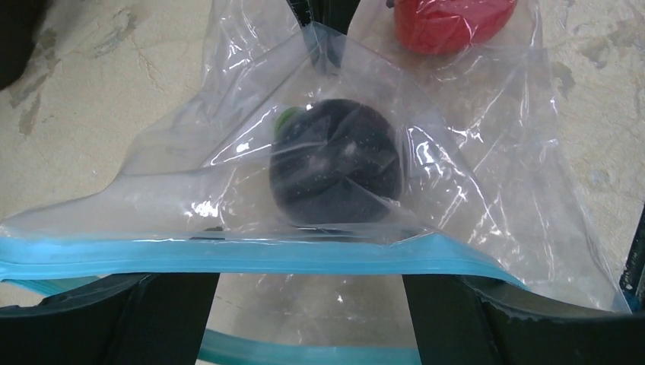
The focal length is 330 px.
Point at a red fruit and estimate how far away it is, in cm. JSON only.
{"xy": [442, 26], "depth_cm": 17.6}
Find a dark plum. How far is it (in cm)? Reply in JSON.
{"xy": [335, 167], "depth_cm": 14.9}
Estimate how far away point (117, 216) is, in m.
0.202
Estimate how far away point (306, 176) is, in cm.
15.0
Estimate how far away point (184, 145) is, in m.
0.212
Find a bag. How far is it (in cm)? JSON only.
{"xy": [354, 153], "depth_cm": 15.0}
